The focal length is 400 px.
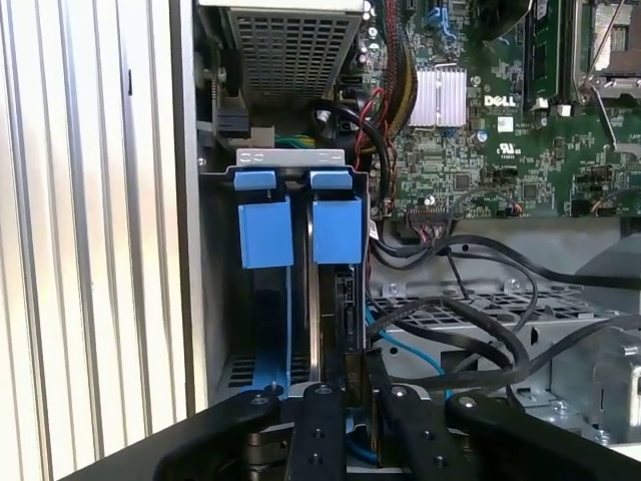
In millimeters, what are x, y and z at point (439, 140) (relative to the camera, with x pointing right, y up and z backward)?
(93, 81, -307)

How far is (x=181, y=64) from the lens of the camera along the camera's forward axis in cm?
14.1

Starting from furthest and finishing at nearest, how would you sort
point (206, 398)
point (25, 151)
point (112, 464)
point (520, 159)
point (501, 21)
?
1. point (520, 159)
2. point (25, 151)
3. point (501, 21)
4. point (206, 398)
5. point (112, 464)

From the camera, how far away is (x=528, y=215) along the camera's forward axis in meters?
0.32

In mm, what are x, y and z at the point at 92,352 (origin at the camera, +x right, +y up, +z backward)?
(-174, -81, -300)

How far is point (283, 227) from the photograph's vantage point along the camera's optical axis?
163 millimetres

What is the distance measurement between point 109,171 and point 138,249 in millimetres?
61

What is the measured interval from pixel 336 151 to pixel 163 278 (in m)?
0.20

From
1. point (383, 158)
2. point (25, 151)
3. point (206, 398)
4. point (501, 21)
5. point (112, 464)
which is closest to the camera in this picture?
point (112, 464)

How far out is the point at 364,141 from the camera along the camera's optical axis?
0.24 m

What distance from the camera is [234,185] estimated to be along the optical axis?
0.534ft

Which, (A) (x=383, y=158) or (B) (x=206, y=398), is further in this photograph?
(A) (x=383, y=158)

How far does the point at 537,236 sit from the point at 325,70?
0.24 m

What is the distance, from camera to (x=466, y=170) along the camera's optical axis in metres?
0.31

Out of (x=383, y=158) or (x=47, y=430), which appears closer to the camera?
(x=383, y=158)

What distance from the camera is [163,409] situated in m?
0.31

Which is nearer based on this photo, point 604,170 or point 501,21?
point 501,21

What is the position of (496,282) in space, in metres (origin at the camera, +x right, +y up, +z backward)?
(0.149, -0.031, -0.334)

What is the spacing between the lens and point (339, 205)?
0.16m

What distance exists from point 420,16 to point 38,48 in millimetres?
279

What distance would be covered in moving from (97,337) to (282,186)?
22.4 centimetres

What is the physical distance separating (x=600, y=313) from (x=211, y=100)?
0.893ft

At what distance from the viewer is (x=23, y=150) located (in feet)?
0.93
